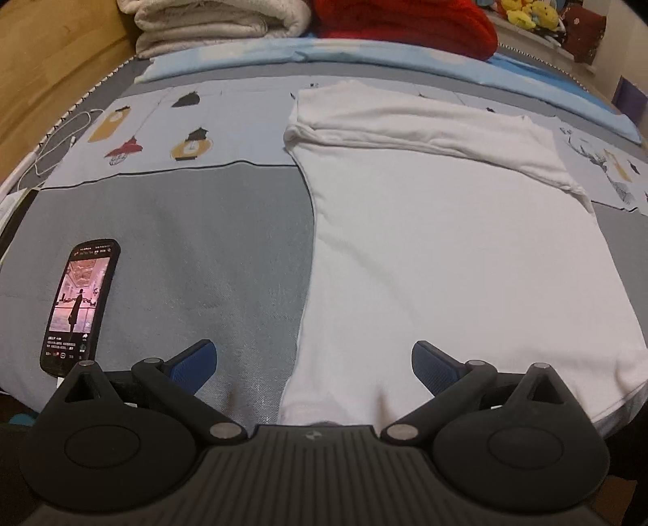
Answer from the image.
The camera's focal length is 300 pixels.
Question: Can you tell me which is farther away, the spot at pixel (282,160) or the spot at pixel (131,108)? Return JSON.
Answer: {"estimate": "spot at pixel (131,108)"}

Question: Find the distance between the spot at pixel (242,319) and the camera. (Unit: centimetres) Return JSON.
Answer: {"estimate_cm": 24.9}

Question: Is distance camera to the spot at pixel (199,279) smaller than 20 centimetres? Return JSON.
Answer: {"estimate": false}

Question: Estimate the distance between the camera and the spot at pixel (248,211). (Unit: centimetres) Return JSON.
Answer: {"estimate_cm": 31.3}

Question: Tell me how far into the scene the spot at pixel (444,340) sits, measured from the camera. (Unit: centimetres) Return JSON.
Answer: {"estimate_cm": 23.7}

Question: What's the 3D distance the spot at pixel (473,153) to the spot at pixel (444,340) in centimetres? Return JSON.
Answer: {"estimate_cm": 28.8}

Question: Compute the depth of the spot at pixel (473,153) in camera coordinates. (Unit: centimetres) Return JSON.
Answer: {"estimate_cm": 36.7}

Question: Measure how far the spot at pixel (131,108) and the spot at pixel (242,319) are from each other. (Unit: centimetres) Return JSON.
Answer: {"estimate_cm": 54.1}

